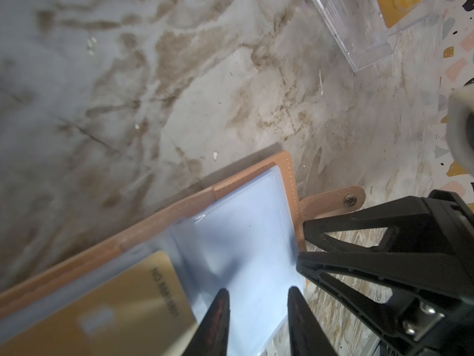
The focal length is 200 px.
Prompt: Using pixel coordinates with the origin at the top-left corner, does the pale bluish sleeves at x=248, y=234 have a smaller x value than the snap strap at x=347, y=200?
Response: yes

Prompt: Someone sharing the camera's viewpoint is told to glance toward the snap strap at x=347, y=200. With 12 o'clock straight ahead, should they glance nearer 9 o'clock or 3 o'clock?
Response: 3 o'clock

